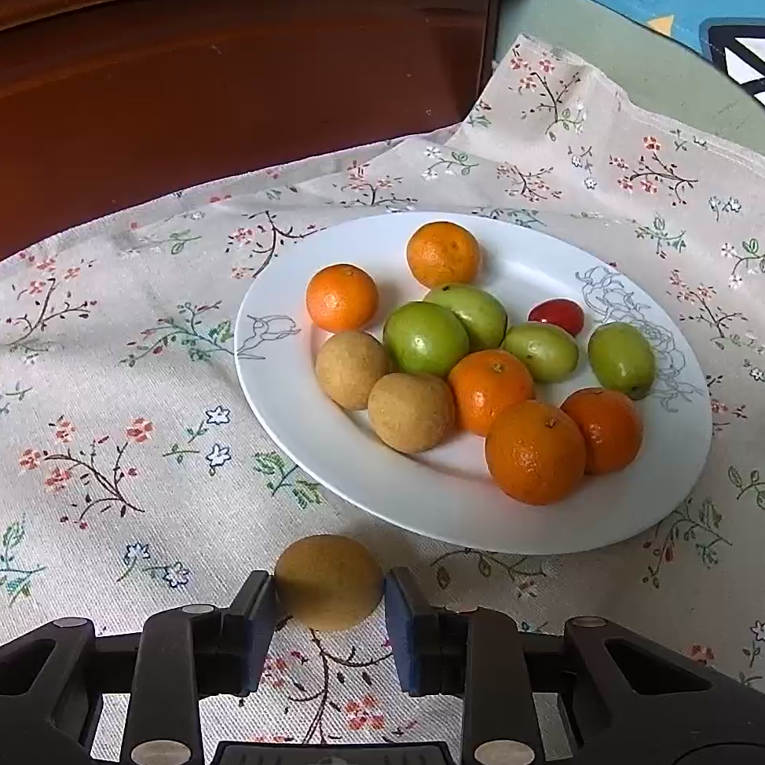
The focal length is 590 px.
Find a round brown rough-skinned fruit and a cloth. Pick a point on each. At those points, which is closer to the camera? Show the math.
Round brown rough-skinned fruit: pixel (331, 586), depth ≈ 14.4 cm
Cloth: pixel (42, 444), depth ≈ 20.8 cm
Compare the depths: 14.4 < 20.8
Closer: round brown rough-skinned fruit
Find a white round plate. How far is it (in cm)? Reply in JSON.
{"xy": [440, 494], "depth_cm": 18.3}
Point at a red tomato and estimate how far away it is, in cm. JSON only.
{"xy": [561, 312], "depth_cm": 23.6}
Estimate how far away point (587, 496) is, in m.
0.183
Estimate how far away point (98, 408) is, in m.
0.218
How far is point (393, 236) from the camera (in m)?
0.283
